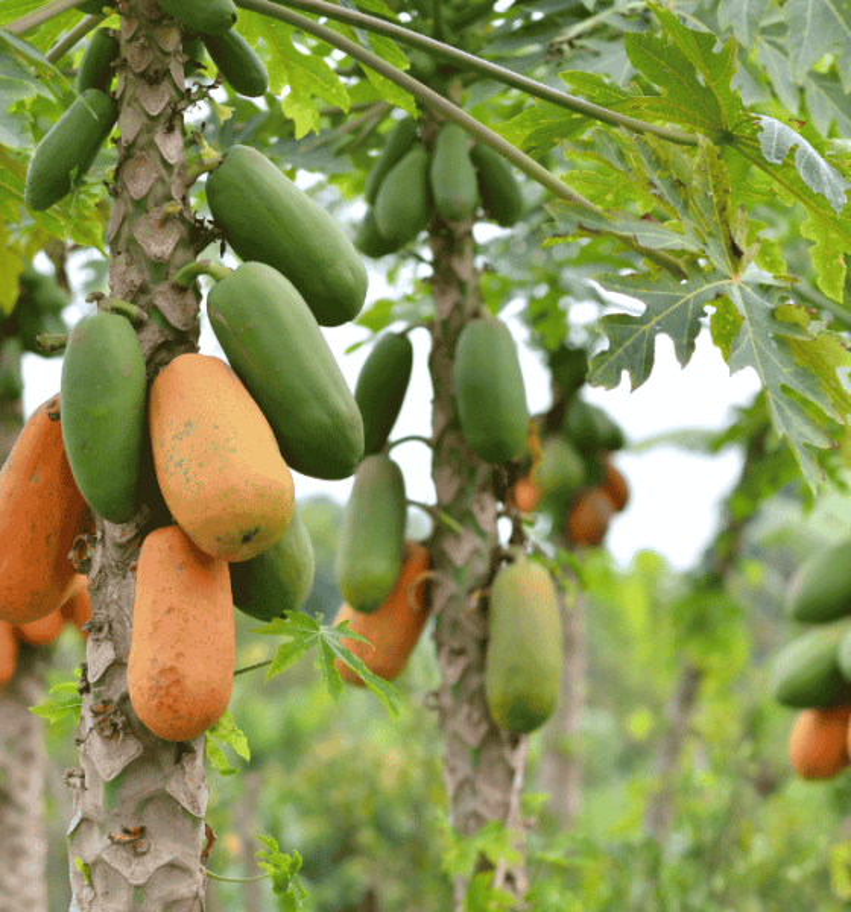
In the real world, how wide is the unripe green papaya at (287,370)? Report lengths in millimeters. ~102 mm
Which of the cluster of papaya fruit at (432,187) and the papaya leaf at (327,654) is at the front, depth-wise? the papaya leaf
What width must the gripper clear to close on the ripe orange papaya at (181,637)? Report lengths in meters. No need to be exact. ~0.11 m
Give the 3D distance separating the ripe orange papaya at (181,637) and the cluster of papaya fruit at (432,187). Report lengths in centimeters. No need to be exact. ~120 cm
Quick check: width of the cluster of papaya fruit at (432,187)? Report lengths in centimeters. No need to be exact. ~25 cm
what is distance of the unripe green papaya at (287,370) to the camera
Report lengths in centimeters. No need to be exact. ~157 cm
